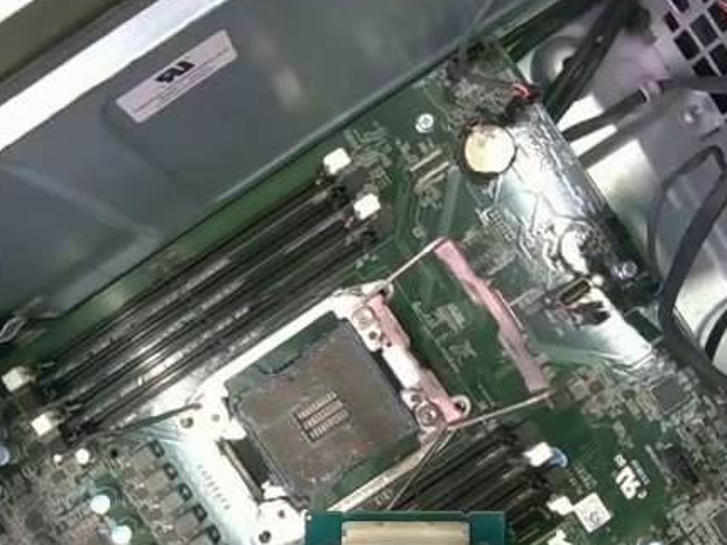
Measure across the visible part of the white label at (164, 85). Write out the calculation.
Actual size ≈ 3.0 cm
Edges: (126, 112), (231, 41)
Size in pixels = √((231 - 126)² + (112 - 41)²) = 127 px
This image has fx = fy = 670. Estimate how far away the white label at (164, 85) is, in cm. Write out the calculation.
Distance = focal length · actual size / size in pixels = 670 · 3.0 / 127 = 15.8 cm
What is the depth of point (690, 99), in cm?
28.3
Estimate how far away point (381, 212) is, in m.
0.270
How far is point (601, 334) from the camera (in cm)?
27.4
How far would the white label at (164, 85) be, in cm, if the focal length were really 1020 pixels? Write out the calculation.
Distance = focal length · actual size / size in pixels = 1020 · 3.0 / 127 = 24.1 cm
